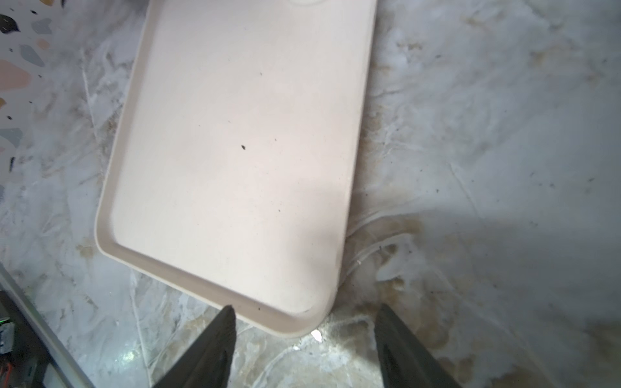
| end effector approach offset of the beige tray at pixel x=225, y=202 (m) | 0.093 |
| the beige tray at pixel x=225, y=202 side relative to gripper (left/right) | left |
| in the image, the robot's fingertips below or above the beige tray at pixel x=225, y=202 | below |
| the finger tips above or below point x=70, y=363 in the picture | above |
